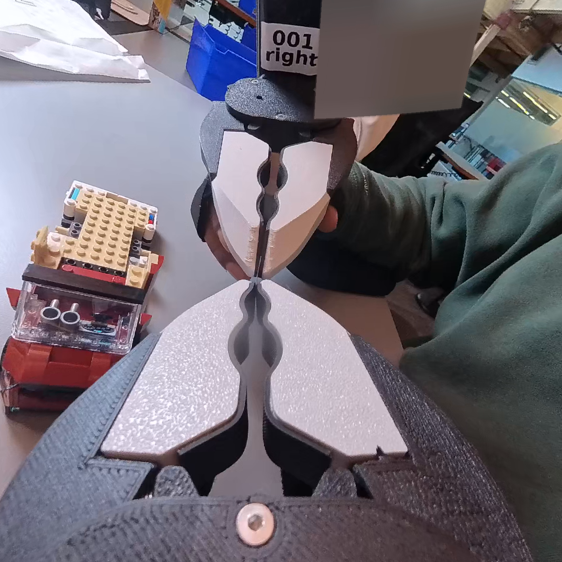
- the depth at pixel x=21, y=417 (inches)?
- About 5.4 in from the camera.
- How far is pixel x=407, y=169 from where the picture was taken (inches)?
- I'd say 48.5 in.
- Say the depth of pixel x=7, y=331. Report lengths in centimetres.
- Somewhere near 16.0 cm.
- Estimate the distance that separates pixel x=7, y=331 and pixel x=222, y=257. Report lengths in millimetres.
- Straight line: 126 mm.
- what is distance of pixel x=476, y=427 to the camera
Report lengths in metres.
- 0.232 m.
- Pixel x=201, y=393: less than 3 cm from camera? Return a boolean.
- false
